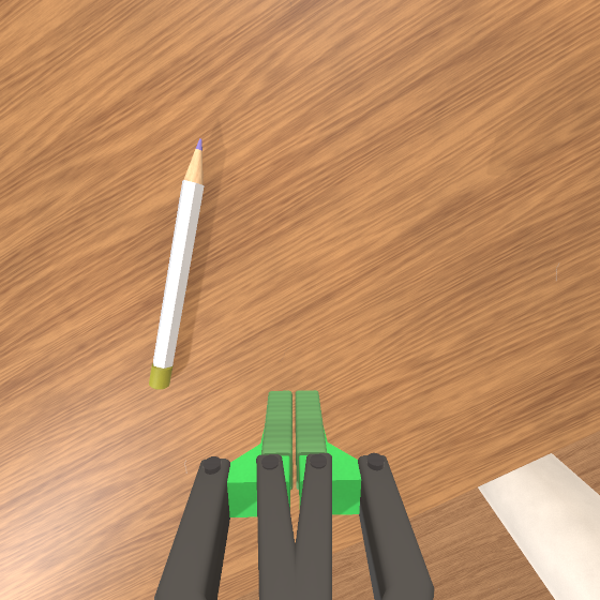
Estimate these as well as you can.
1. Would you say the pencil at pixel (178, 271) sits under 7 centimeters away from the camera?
no
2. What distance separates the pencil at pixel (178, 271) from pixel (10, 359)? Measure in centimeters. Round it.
11
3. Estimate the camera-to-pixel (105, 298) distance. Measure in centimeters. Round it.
18
